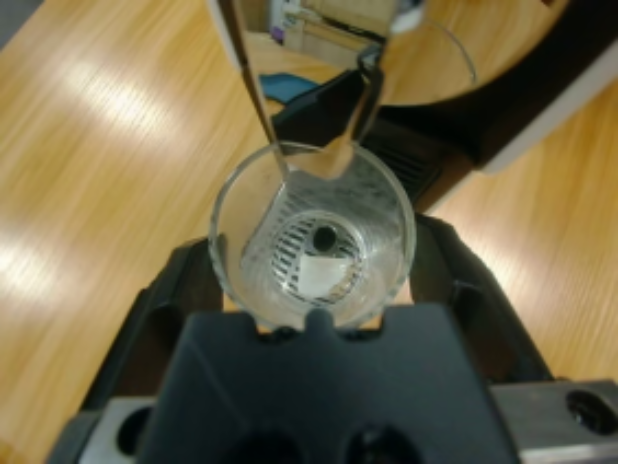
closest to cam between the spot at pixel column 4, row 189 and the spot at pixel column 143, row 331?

The spot at pixel column 143, row 331

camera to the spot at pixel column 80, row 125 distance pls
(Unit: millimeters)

234 mm

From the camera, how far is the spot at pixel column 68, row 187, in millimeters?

223 mm

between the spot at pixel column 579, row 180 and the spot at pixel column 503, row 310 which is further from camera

The spot at pixel column 579, row 180

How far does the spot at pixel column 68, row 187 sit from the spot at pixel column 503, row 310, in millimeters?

292 mm

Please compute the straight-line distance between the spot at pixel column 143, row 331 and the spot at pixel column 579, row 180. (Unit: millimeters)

291 mm

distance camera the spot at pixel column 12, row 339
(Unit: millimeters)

200 mm

